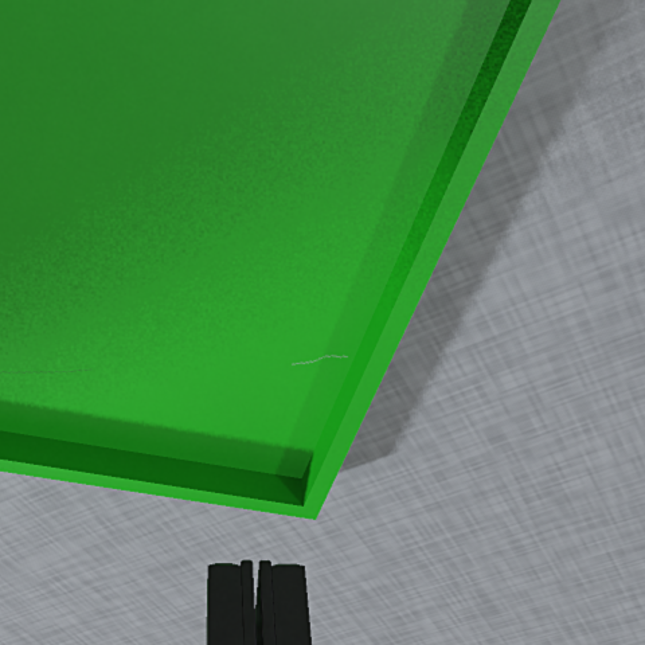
Project the fingertip-to-tray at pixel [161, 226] vector onto the approach axis: how long is it? Use centimeters. Leave out the unit. Answer: 8.0
Along the approach direction, how far is the spot at pixel [54, 222] past the fingertips? Use centimeters. Leave out the unit. Answer: 8.1
Find the left/right offset of the tray relative to the tips of the gripper. Use centimeters. Answer: left: 1.3
Would you need to slide right to line up with the spot at pixel [54, 222]? True or false? Answer: False
